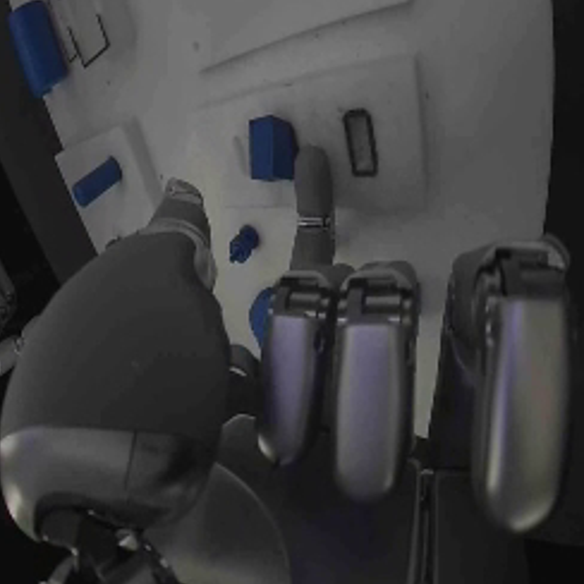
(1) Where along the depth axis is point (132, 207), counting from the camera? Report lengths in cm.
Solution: 23.1cm or so.
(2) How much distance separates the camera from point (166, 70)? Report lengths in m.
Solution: 0.160m, roughly.
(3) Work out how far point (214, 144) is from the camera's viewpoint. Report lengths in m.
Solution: Maybe 0.166m.
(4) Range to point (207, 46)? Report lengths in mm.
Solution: Close to 133mm.
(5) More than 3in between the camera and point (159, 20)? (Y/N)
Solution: Y.
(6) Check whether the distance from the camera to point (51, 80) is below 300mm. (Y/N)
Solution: Y.
